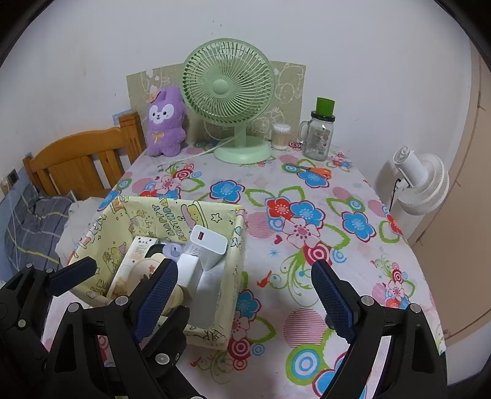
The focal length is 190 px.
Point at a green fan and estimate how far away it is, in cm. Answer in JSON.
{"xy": [228, 89], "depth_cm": 33.0}
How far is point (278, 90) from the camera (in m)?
0.51
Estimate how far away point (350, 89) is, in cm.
48.1
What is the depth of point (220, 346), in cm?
14.8
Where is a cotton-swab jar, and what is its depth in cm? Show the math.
Location: (281, 136)
Edge pixels: (271, 136), (290, 137)
Size in the image = sqrt((290 - 271)**2 + (137 - 136)**2) = 19 px
True size ~ 5.8 cm
Depth = focal length * true size / size in the image = 190 * 5.8 / 19 = 58.0 cm
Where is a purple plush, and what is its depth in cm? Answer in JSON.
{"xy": [165, 122], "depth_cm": 48.2}
